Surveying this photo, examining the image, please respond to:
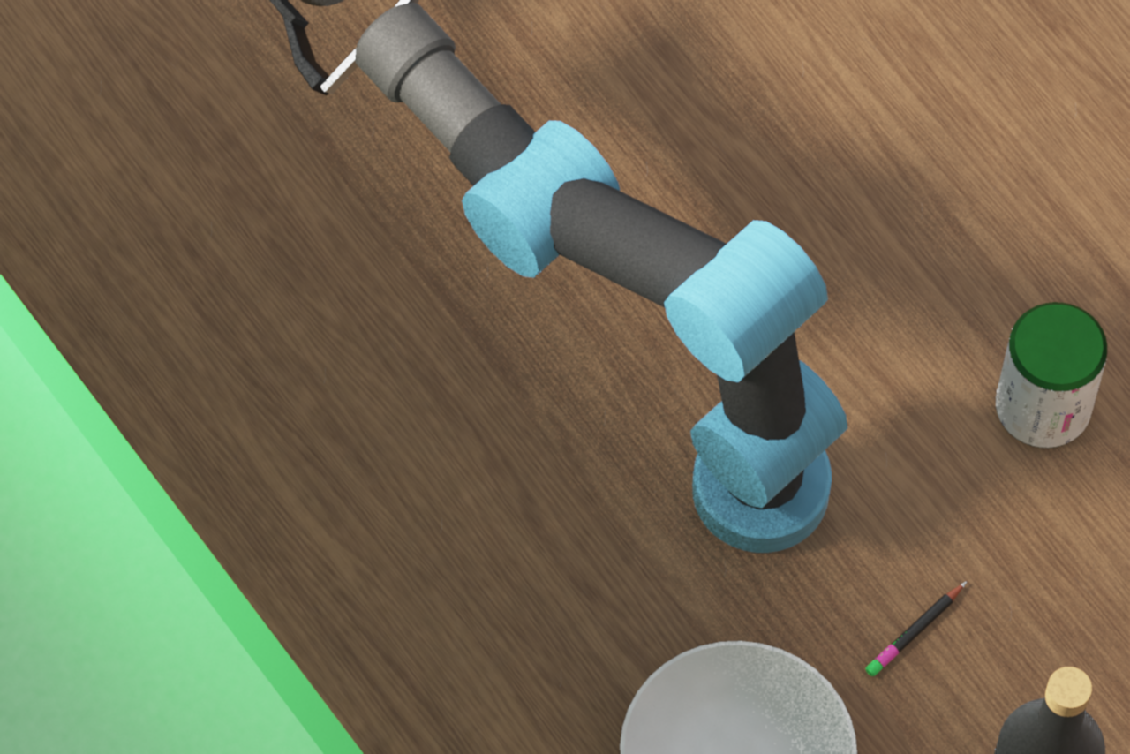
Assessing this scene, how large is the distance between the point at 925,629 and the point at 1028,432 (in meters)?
0.174

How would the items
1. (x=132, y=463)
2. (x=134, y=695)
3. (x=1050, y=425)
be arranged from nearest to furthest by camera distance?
(x=132, y=463), (x=134, y=695), (x=1050, y=425)

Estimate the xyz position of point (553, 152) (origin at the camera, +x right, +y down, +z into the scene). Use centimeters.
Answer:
(-0.9, -16.3, 375.4)

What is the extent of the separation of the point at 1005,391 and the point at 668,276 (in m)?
0.351

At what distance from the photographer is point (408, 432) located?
393.9cm

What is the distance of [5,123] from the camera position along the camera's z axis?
13.270ft

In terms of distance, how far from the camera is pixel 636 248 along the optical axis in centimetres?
370.2

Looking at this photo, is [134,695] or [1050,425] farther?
[1050,425]

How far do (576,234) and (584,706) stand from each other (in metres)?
0.368

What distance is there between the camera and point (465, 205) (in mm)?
3780

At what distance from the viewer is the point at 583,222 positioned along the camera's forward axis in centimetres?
372.6

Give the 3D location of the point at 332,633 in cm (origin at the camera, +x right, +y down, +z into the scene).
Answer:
(-17.4, 19.2, 386.7)

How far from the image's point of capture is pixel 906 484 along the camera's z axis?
3.930 m

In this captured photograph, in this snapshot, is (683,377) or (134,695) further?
(683,377)

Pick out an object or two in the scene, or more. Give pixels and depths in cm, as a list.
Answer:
- pen (913, 631): 386.9 cm

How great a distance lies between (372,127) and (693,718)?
555 millimetres

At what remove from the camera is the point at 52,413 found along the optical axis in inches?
131.13

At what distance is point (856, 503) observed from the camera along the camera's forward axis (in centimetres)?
392.2
